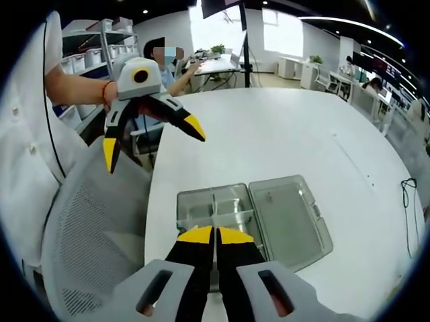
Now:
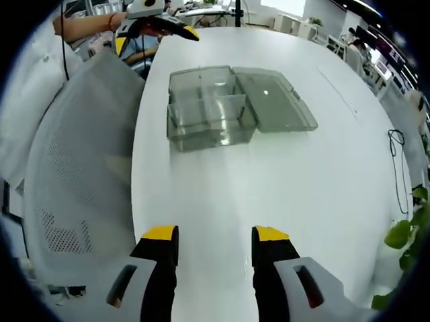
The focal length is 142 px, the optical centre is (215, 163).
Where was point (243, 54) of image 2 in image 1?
[258, 139]
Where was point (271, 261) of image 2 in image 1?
on the gripper
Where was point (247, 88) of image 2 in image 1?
[264, 215]
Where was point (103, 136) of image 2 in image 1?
[112, 252]
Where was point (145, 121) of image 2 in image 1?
[154, 242]
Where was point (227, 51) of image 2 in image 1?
[240, 136]
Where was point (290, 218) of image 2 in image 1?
out of view
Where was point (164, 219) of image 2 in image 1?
out of view
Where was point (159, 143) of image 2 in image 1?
hidden
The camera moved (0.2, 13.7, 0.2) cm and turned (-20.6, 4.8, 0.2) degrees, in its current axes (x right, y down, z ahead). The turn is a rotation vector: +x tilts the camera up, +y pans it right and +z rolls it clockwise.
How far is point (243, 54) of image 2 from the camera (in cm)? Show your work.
In image 1: (258, 139)
Lens distortion: too large to triangulate
Depth by eye ≈ 33.3 cm
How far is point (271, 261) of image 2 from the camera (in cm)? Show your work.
In image 1: it moves with the camera, so can't triangulate
Depth by eye ≈ 5.9 cm
